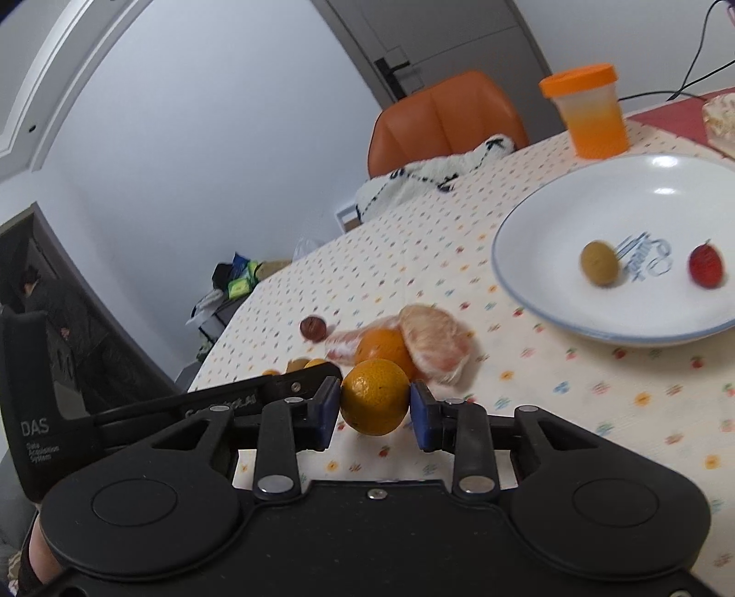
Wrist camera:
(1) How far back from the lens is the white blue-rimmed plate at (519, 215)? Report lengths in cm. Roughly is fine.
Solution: Looks like 24 centimeters.
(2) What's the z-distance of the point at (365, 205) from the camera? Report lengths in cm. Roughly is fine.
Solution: Approximately 91 centimeters.
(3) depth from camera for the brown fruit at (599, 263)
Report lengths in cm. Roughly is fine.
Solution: Around 17 centimeters.
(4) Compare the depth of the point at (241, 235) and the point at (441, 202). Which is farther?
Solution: The point at (241, 235) lies farther out.
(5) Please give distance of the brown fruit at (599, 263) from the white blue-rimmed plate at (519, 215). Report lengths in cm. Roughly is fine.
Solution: About 8 centimeters apart.
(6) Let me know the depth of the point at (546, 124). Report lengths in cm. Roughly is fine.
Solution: Roughly 142 centimeters.
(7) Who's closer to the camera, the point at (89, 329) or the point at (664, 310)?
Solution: The point at (664, 310) sits closer.
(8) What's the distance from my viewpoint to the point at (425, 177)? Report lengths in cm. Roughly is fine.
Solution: The camera is 83 centimeters from the point at (425, 177).
